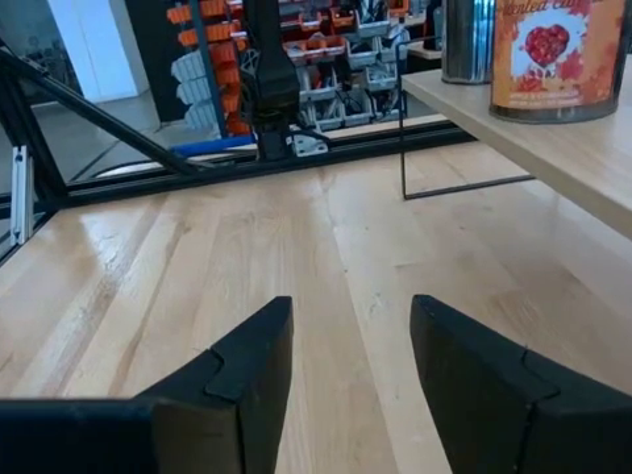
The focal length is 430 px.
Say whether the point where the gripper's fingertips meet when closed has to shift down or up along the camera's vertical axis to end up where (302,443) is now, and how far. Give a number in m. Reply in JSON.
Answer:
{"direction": "down", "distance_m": 0.108}

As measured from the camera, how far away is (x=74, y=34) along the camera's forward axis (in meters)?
4.271

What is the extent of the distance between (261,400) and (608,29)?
274 millimetres

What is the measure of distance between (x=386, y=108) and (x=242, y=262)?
84.38 inches

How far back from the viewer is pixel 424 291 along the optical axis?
1.230 ft

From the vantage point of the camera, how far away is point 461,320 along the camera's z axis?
3.52 inches

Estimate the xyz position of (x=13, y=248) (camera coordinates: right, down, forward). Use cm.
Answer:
(-41.7, 1.5, 57.9)

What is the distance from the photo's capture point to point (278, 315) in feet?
0.298

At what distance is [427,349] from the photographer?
94 millimetres

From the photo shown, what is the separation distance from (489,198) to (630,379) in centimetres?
27.6

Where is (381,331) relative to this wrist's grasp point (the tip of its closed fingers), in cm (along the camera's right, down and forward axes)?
(4.2, 5.5, 23.0)

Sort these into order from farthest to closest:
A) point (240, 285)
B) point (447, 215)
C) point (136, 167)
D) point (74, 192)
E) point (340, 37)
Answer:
point (340, 37), point (136, 167), point (74, 192), point (447, 215), point (240, 285)

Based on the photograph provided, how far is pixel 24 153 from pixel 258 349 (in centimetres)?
70.3

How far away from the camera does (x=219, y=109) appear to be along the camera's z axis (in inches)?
106.97

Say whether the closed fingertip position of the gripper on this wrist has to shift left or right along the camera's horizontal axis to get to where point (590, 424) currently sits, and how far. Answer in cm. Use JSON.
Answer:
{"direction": "right", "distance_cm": 2.2}

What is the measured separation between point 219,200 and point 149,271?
18.2 centimetres

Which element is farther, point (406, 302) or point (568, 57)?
point (406, 302)

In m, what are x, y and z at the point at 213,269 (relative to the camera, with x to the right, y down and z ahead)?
(-0.110, 0.035, 0.458)

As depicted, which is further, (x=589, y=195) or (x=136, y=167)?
(x=136, y=167)

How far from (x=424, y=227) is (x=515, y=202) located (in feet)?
0.380

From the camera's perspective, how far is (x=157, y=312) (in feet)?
1.318

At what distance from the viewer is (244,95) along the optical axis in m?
0.637

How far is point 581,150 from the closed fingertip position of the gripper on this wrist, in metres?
0.184

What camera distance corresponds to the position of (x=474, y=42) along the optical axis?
0.368m

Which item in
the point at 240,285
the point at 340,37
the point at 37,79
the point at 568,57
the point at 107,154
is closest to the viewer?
the point at 568,57

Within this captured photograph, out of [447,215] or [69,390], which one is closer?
[69,390]

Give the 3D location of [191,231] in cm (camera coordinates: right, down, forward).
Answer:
(-16.1, -0.7, 55.0)
